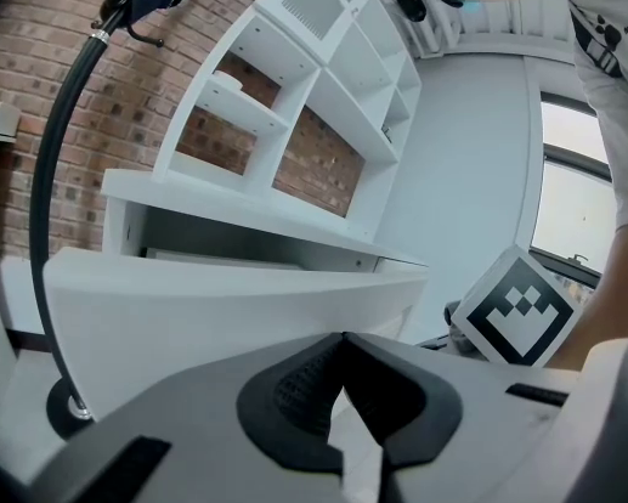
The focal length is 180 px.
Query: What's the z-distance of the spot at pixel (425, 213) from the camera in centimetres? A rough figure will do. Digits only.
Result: 109
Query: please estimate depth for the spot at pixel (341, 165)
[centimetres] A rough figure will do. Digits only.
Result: 110
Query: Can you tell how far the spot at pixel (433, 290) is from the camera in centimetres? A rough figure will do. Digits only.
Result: 103
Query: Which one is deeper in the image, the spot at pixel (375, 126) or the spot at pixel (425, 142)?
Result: spot at pixel (425, 142)
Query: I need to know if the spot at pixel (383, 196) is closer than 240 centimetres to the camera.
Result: yes
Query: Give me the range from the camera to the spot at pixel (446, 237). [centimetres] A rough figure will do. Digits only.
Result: 100
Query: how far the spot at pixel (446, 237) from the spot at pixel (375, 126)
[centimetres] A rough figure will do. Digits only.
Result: 80
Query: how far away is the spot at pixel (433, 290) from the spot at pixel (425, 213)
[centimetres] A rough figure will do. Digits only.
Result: 53
